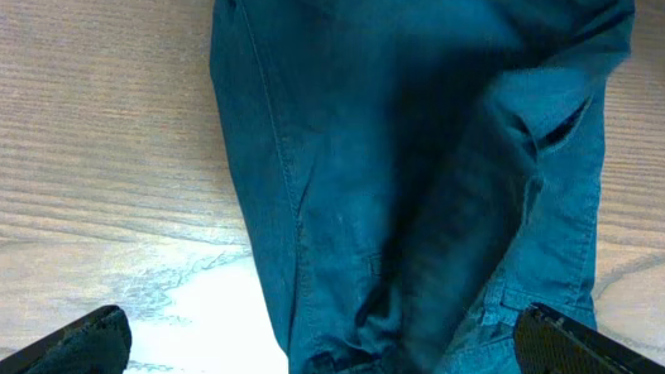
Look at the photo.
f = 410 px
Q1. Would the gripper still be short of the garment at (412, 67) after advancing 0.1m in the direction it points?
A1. yes

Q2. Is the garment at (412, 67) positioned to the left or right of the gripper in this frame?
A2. right

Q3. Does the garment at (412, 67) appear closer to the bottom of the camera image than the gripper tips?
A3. no

